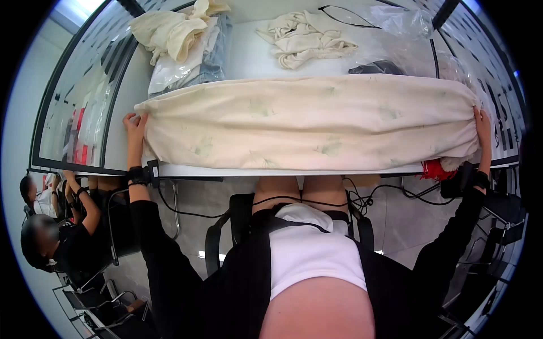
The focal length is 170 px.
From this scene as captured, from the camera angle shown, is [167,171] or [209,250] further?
[209,250]

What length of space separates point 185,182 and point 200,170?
811 millimetres

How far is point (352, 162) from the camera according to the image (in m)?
0.34

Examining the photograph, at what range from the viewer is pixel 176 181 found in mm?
1110

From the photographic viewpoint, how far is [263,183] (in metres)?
0.56

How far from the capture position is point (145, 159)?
0.37 m

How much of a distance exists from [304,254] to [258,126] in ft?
0.86

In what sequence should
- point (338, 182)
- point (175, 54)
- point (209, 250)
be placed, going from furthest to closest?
point (338, 182), point (209, 250), point (175, 54)

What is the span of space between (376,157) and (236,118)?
317 mm

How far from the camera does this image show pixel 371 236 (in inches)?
16.02

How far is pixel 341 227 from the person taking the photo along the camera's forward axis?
17.23 inches

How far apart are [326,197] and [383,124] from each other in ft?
1.00

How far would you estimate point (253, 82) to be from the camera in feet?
1.09

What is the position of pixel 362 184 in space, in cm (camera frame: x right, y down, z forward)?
(58.6, 9.9, 95.1)

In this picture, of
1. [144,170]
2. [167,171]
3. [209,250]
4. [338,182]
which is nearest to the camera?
[144,170]

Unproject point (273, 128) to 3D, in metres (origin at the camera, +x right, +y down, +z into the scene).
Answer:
(0.014, -0.081, 0.358)

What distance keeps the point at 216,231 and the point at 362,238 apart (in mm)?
437

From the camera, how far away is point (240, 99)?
34.2 centimetres

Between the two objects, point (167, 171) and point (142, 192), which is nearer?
point (142, 192)

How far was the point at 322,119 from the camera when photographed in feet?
1.13

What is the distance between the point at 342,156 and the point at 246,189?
82.1 cm

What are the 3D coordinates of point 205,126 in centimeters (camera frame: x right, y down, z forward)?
(-14.1, -9.4, 36.9)

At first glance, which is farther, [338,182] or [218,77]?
[338,182]
